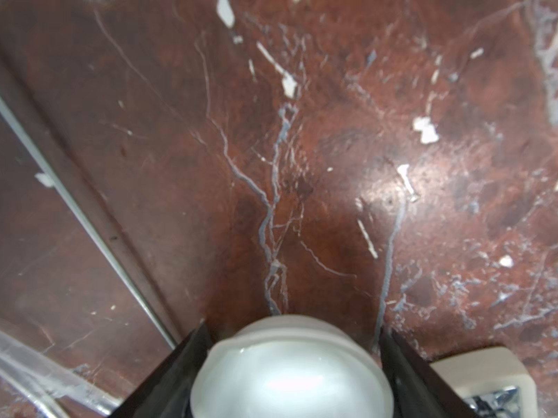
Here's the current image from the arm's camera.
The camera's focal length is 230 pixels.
How far from the camera would you say the surface at (465, 168) is? Round it.
Answer:
0.07 m.
I want to know how far the surface at (465, 168) is from the surface at (68, 376). Round it.
Answer:
0.18 m.
Need to know if the surface at (68, 376) is further from the camera than the surface at (547, 247). Yes or no?
Answer:
Yes.
